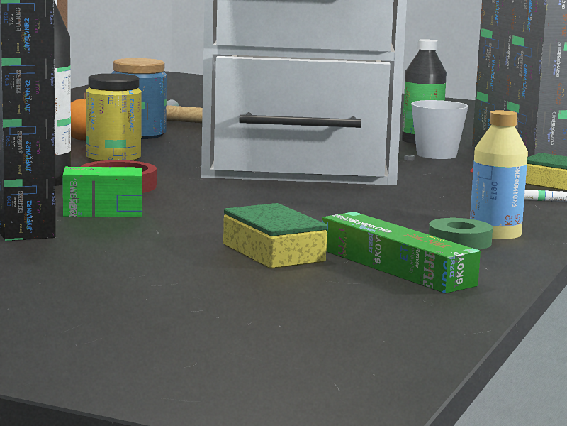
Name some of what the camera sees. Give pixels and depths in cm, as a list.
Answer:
- bottle (422, 84): 202.7 cm
- box (102, 192): 152.8 cm

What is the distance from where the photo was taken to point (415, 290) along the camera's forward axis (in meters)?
1.294

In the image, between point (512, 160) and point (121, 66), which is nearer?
point (512, 160)

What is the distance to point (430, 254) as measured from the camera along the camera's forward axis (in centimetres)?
129.4

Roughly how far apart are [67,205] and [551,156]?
0.678m

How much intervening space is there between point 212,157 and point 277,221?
438 mm

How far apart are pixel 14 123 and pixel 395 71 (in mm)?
546

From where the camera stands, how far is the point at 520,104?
1905mm

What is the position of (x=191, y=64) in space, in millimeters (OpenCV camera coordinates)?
(-332, -535, 4787)

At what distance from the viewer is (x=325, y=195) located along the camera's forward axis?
168.3cm

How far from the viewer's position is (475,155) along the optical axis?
150.2cm

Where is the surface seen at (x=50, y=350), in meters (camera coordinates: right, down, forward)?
(-0.192, 0.113, 1.093)

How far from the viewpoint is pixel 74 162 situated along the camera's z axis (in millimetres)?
1832

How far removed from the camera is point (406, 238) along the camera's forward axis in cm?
134.1

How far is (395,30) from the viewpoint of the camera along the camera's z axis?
68.23 inches

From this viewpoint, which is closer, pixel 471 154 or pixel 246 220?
pixel 246 220

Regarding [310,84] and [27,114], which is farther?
[310,84]

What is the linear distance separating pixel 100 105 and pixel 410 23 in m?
3.732
